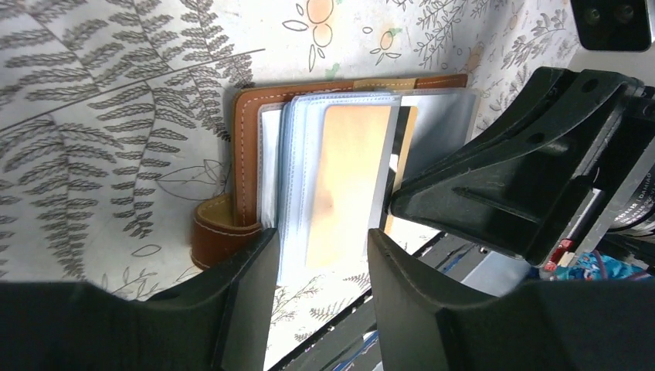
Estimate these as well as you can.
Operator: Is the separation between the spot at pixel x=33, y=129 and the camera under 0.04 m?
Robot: No
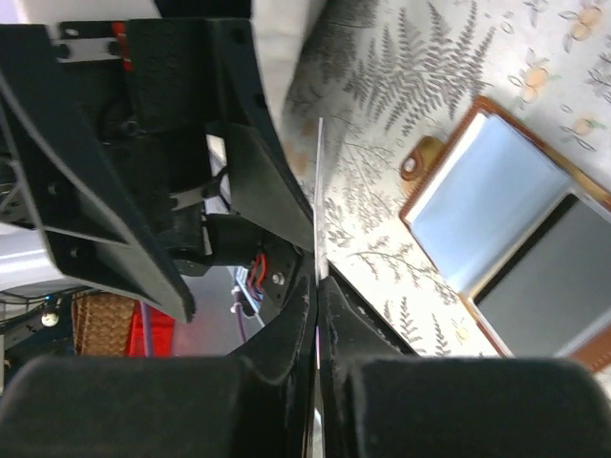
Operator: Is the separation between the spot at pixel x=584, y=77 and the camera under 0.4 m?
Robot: Yes
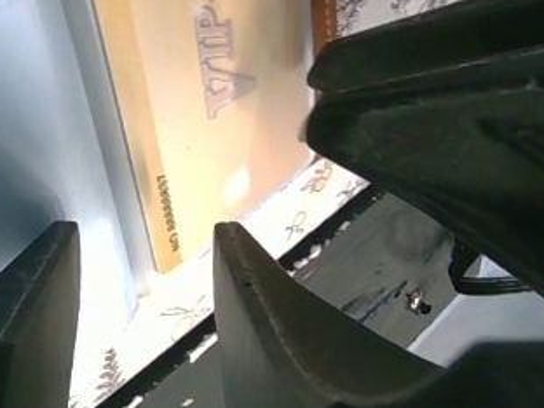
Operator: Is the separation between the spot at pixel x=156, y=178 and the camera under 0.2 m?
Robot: Yes
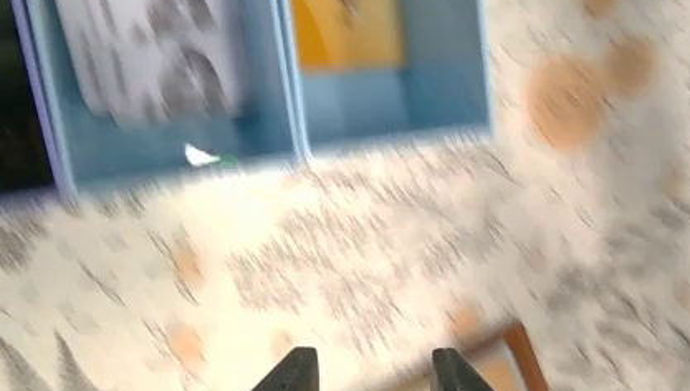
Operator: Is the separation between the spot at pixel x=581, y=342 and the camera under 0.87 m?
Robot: Yes
